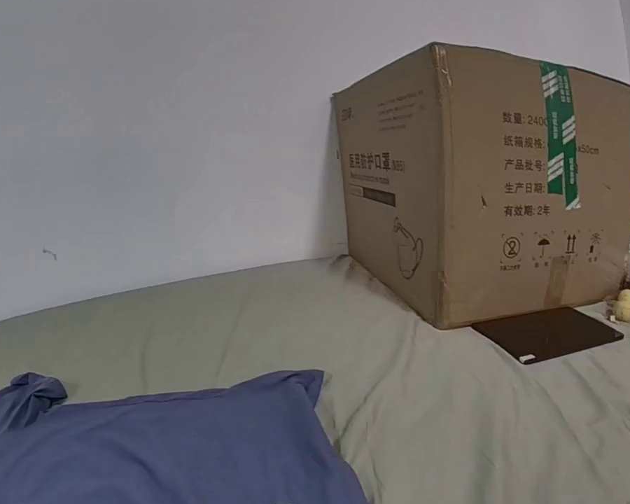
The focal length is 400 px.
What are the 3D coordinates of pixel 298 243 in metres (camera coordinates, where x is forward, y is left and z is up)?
(1.244, 0.051, 0.028)

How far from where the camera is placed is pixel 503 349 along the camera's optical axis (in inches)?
23.78

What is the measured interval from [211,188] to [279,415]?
32.22 inches

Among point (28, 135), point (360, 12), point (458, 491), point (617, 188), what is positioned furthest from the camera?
point (360, 12)

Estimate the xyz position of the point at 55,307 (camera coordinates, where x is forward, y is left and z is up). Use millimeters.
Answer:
(1045, 794, -138)

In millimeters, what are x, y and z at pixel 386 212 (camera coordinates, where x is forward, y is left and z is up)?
(904, -163, 93)

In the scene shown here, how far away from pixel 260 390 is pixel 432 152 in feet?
1.565

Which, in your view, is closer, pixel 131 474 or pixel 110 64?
pixel 131 474

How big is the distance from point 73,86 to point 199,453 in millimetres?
1085

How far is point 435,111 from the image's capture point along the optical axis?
622 mm

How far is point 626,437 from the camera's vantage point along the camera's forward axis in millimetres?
363

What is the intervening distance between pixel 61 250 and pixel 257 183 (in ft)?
2.085

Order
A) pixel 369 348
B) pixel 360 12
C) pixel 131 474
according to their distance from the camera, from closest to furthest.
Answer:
pixel 131 474 < pixel 369 348 < pixel 360 12

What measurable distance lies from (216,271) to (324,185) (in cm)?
42.1

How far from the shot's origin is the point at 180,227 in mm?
1145

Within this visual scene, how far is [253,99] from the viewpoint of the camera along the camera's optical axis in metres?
1.116

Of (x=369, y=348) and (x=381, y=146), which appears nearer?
(x=369, y=348)

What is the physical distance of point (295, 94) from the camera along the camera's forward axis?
3.744 ft

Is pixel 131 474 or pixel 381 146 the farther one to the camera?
pixel 381 146

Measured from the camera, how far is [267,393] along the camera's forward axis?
0.525 meters

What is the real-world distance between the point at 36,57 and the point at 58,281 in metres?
0.708

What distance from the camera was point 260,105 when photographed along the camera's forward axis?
1.125 m

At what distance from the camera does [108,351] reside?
2.324 feet
